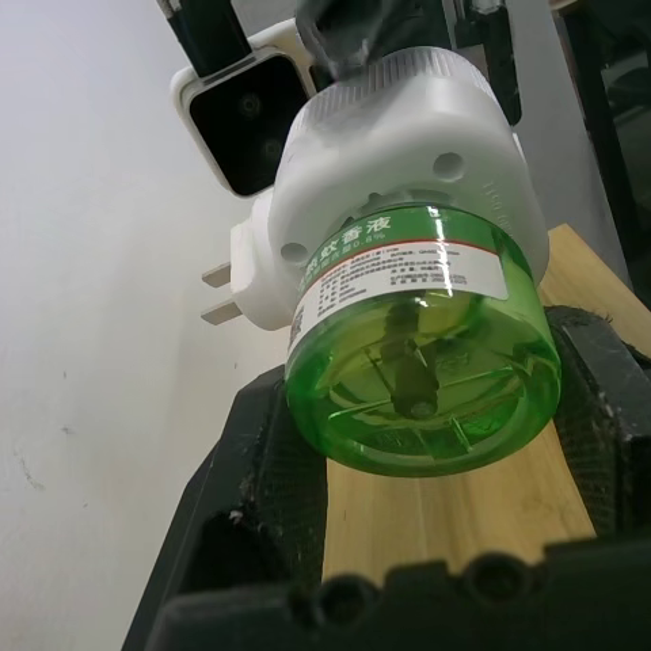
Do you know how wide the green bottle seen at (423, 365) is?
37mm
